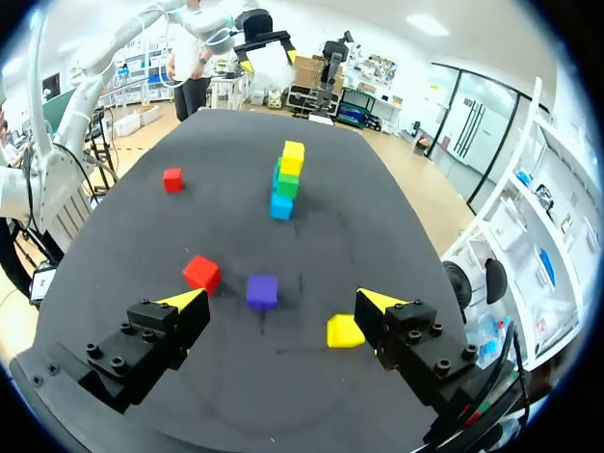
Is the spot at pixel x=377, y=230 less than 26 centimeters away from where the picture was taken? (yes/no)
no
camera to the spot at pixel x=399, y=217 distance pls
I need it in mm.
405
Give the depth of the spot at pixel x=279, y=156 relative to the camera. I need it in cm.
47.0
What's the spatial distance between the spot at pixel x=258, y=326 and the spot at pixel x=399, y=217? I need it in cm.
35.3
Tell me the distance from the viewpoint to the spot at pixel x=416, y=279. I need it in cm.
29.3
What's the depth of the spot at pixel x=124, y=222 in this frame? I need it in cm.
23.8
